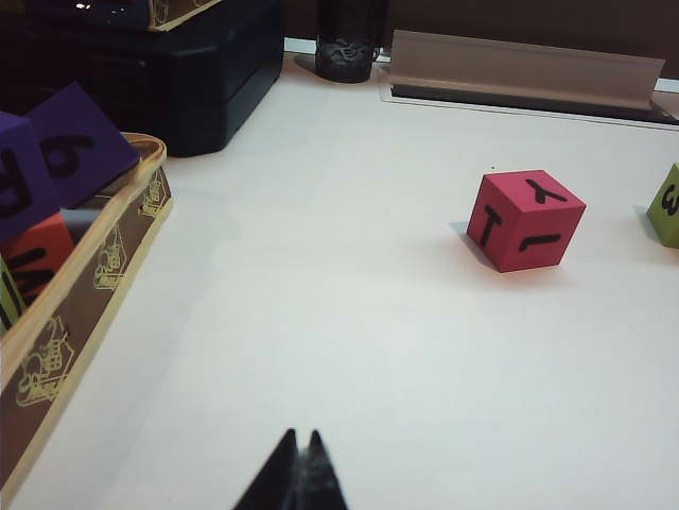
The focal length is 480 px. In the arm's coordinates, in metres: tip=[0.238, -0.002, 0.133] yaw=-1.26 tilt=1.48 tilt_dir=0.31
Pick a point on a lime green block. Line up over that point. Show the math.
Lime green block: pixel (13, 307)
Going straight down, the gripper lands: below the image
Error right in the image ≈ -0.149 m
Error up in the image ≈ 0.118 m
Image right, in the arm's axes = (cos(yaw), sin(yaw)) = (cos(-1.26), sin(-1.26)) = (0.306, -0.952)
Image up, in the arm's axes = (-sin(yaw), cos(yaw)) = (0.952, 0.306)
Move = error right × image right + error up × image up = -0.149 × (0.306, -0.952) + 0.118 × (0.952, 0.306) = (0.067, 0.178) m
New position = tip + move = (0.238, -0.002) + (0.067, 0.178) = (0.305, 0.176) m
Distance to move = √(0.067² + 0.178²) = 0.190 m
Lined up to begin with (within 0.02 m)? 0.190 ≥ 0.02, so no
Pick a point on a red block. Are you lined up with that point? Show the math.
Red block: pixel (524, 220)
Going straight down, the gripper lands: below the image
Error right in the image ≈ 0.124 m
Error up in the image ≈ 0.215 m
Image right, in the arm's axes = (cos(yaw), sin(yaw)) = (cos(-1.26), sin(-1.26)) = (0.306, -0.952)
Image up, in the arm's axes = (-sin(yaw), cos(yaw)) = (0.952, 0.306)
Move = error right × image right + error up × image up = 0.124 × (0.306, -0.952) + 0.215 × (0.952, 0.306) = (0.243, -0.052) m
New position = tip + move = (0.238, -0.002) + (0.243, -0.052) = (0.481, -0.054) m
Distance to move = √(0.243² + (-0.052)²) = 0.249 m
Lined up (within 0.02 m)? 0.249 ≥ 0.02, so no
